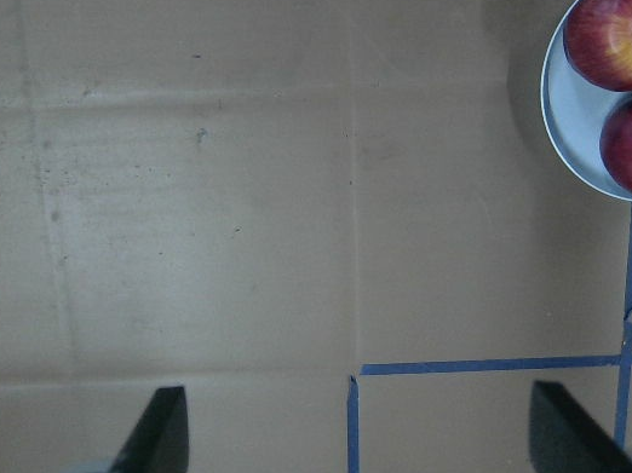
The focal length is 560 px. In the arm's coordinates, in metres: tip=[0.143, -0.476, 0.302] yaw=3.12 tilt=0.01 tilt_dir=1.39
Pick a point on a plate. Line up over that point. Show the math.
Plate: at (579, 107)
Spot straight below the gripper: (329, 221)
Error right in the picture ≈ 0.194 m
Error up in the picture ≈ 0.088 m
Picture right, in the arm's axes = (cos(yaw), sin(yaw)) = (cos(3.12), sin(3.12)) = (-1.000, 0.022)
Picture up, in the arm's axes = (-sin(yaw), cos(yaw)) = (-0.022, -1.000)
Move = error right × picture right + error up × picture up = 0.194 × (-1.000, 0.022) + 0.088 × (-0.022, -1.000) = (-0.196, -0.084) m
Target = tip + move = (0.143, -0.476) + (-0.196, -0.084) = (-0.053, -0.560) m
Distance to move = √((-0.196)² + (-0.084)²) = 0.213 m
Already lined up (within 0.02 m)? 0.213 ≥ 0.02, so no
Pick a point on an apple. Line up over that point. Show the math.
Apple: at (630, 28)
Spot straight below the gripper: (329, 221)
Error right in the picture ≈ 0.195 m
Error up in the picture ≈ 0.136 m
Picture right, in the arm's axes = (cos(yaw), sin(yaw)) = (cos(3.12), sin(3.12)) = (-1.000, 0.022)
Picture up, in the arm's axes = (-sin(yaw), cos(yaw)) = (-0.022, -1.000)
Move = error right × picture right + error up × picture up = 0.195 × (-1.000, 0.022) + 0.136 × (-0.022, -1.000) = (-0.198, -0.132) m
Target = tip + move = (0.143, -0.476) + (-0.198, -0.132) = (-0.055, -0.608) m
Distance to move = √((-0.198)² + (-0.132)²) = 0.238 m
Already lined up (within 0.02 m)? 0.238 ≥ 0.02, so no
